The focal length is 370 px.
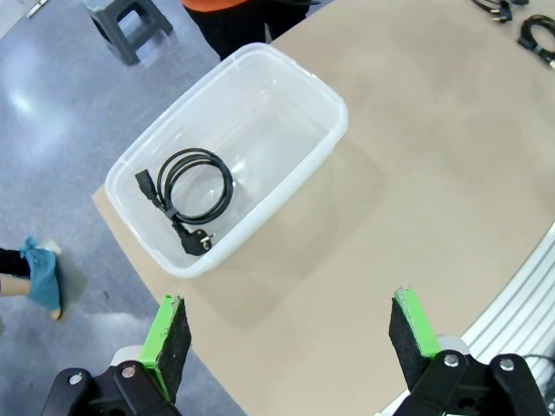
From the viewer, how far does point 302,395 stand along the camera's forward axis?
496 millimetres

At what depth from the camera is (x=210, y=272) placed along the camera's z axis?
56.3 centimetres

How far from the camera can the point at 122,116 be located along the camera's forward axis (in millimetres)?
1769

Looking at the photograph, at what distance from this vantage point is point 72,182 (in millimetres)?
1717

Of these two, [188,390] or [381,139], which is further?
[188,390]

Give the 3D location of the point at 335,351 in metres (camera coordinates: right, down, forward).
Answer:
(0.085, 0.211, 0.507)

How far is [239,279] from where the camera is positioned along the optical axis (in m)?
0.55

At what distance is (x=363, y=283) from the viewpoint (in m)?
0.53

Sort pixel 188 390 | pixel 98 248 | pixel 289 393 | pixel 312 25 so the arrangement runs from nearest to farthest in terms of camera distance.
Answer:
pixel 289 393
pixel 312 25
pixel 188 390
pixel 98 248

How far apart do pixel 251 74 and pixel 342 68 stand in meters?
0.18

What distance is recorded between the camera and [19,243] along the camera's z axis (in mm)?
1678

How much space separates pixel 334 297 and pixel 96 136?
1.71 metres

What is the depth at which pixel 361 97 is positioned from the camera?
1.982ft

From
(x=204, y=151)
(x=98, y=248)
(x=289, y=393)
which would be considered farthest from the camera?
(x=98, y=248)

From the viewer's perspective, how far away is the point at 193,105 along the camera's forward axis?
21.09 inches

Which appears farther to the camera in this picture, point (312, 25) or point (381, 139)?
point (312, 25)

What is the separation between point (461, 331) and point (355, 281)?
18.7 cm

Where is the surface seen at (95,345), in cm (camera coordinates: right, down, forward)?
(-84.7, 63.6, 146.7)

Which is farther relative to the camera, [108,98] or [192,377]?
[108,98]

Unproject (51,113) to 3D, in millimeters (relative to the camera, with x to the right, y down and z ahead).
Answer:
(-1376, -572, 1882)

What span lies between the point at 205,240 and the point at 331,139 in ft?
0.77

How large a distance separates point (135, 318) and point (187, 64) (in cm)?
128.3

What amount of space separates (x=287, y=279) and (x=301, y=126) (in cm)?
24.9
